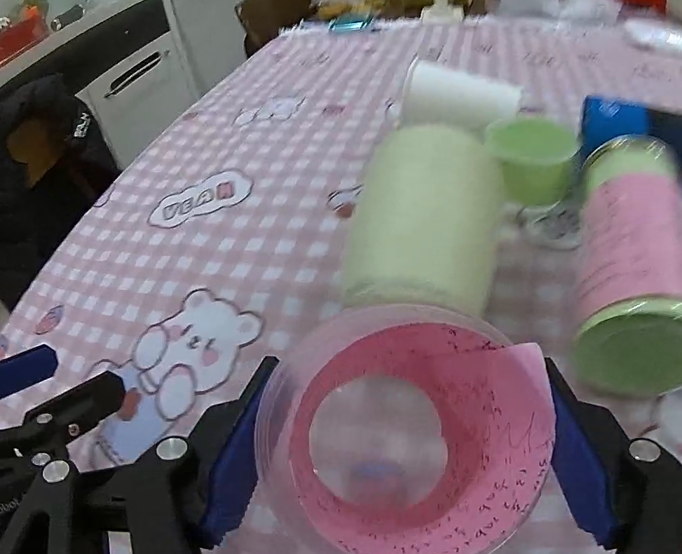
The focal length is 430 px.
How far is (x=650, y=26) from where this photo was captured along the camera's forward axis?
46.7 centimetres

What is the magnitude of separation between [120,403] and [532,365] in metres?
0.169

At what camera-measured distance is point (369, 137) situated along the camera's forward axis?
1.227 ft

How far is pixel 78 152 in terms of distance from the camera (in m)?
0.836

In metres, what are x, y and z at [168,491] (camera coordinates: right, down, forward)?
(-0.033, 0.039, 0.069)

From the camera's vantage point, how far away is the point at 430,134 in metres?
0.210

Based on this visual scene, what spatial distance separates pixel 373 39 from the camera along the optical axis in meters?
0.579

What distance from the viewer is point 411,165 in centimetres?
20.1

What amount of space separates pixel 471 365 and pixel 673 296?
0.311 ft

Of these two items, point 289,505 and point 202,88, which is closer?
point 289,505

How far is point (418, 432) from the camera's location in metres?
0.188

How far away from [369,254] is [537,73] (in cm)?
39.0

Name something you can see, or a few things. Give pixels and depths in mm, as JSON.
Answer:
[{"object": "pink-and-green tumbler", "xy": [631, 275], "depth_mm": 145}, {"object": "pink paper liner", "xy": [407, 442], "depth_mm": 186}, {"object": "blue can", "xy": [652, 126], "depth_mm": 215}, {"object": "small green cup", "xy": [530, 158], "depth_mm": 241}]

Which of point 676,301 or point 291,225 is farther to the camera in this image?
point 291,225

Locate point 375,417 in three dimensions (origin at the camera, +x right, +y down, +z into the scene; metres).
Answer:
(0.015, 0.067, 0.198)

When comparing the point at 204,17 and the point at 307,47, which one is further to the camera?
the point at 204,17

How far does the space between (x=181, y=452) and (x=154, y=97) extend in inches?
58.26

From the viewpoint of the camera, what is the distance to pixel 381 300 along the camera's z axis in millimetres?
171
